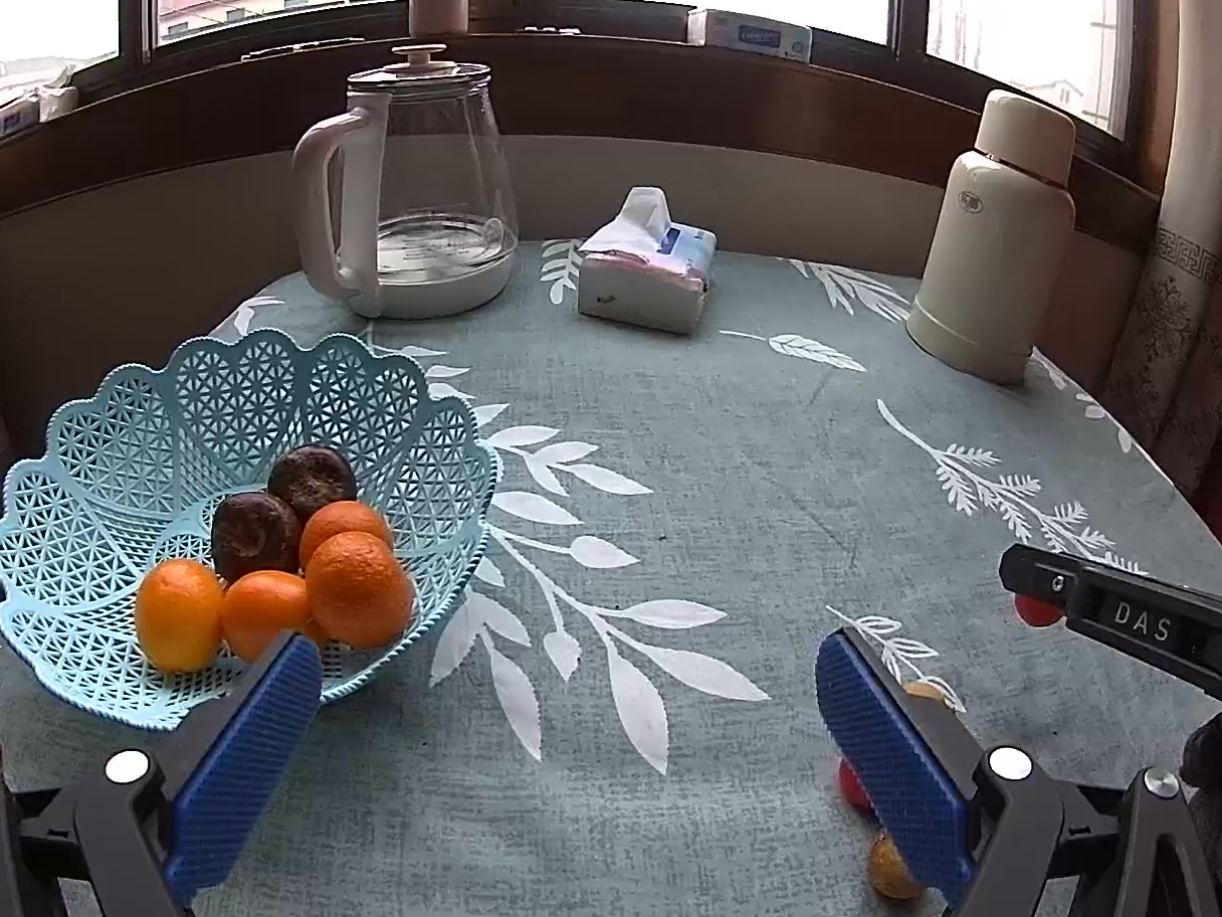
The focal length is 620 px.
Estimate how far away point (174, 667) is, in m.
0.183
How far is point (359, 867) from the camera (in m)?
0.151
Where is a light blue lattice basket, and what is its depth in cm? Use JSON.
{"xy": [131, 478], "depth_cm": 24.8}
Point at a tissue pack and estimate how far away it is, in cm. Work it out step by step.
Position in the image: (645, 268)
Edge pixels: (582, 244), (709, 268)
Apparent span = sqrt((709 - 582)^2 + (268 - 244)^2) = 129 px
Physical span ≈ 9.8 cm
Distance = focal length * physical span / apparent span = 620 * 9.8 / 129 = 47.1 cm
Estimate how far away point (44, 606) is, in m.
0.170
